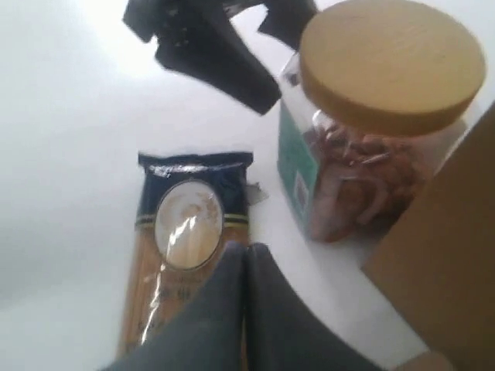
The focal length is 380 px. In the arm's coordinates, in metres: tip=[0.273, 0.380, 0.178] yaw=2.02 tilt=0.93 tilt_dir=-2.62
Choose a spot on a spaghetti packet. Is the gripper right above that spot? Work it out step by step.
Spaghetti packet: pixel (189, 224)
Where the gripper would land: (262, 349)
Offset right in the image ≈ -0.052 m
Offset up in the image ≈ 0.081 m
Image right, in the arm's axes = (cos(yaw), sin(yaw)) = (cos(2.02), sin(2.02)) = (-0.434, 0.901)
Image up, in the arm's axes = (-sin(yaw), cos(yaw)) = (-0.901, -0.434)
Move = offset right · image right + offset up · image up = -0.052 · (-0.434, 0.901) + 0.081 · (-0.901, -0.434) = (-0.050, -0.082) m
New position = tip + move = (0.273, 0.380) + (-0.050, -0.082) = (0.223, 0.298) m
Distance to move = √((-0.050)² + (-0.082)²) = 0.096 m
Lined up (within 0.02 m)? 0.096 ≥ 0.02, so no
